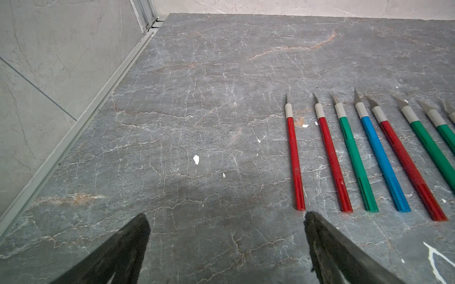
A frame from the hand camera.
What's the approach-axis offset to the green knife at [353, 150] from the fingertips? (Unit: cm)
7.5 centimeters
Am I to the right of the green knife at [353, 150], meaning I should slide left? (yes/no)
no
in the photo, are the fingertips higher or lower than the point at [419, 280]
higher
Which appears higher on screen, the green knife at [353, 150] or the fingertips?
the green knife at [353, 150]
